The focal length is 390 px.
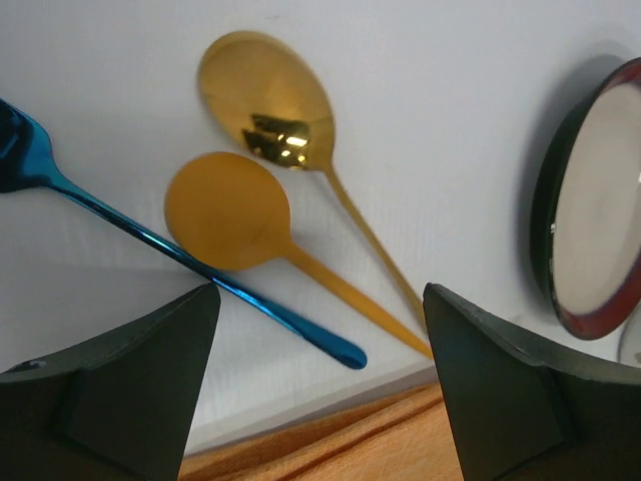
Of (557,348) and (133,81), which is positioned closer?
(557,348)

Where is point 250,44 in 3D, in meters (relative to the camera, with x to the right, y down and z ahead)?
(-0.026, -0.072, 0.139)

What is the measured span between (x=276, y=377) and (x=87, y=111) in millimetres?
125

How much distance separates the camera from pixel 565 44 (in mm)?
242

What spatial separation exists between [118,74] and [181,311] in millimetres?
75

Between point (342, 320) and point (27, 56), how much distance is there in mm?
151

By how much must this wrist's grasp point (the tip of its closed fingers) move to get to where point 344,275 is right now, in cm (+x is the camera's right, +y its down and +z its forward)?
(1.1, -0.4, 3.6)

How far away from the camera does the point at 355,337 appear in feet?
0.645

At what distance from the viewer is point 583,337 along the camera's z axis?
29.0 centimetres

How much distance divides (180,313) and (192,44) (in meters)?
0.089

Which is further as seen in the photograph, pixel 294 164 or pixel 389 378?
pixel 389 378

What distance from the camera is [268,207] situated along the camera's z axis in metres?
0.156

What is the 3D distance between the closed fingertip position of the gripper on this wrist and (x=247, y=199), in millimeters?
44

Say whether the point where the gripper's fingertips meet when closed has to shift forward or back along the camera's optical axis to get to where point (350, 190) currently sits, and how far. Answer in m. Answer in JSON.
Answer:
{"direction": "forward", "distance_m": 0.028}

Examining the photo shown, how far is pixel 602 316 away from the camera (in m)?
0.315

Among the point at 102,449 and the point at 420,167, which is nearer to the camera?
the point at 102,449

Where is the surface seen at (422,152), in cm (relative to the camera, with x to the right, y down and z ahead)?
(4.9, -4.7, 19.6)

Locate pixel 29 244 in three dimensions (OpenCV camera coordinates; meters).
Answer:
(-0.089, -0.001, 0.117)

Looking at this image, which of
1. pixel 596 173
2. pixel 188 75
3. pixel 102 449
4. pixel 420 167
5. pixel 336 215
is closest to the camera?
pixel 102 449

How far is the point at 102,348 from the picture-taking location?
8.5 centimetres

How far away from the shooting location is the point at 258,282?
162 millimetres

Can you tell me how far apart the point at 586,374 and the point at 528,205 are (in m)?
0.216

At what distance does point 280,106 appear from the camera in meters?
0.145

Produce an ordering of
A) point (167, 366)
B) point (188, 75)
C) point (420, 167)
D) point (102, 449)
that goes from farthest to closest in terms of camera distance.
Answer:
point (420, 167) → point (188, 75) → point (167, 366) → point (102, 449)

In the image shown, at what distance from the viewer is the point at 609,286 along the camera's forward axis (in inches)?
12.82

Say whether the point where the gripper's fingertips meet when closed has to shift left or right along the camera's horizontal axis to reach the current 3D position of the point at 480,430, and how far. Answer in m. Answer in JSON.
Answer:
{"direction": "right", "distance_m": 0.040}

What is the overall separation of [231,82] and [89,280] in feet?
0.270
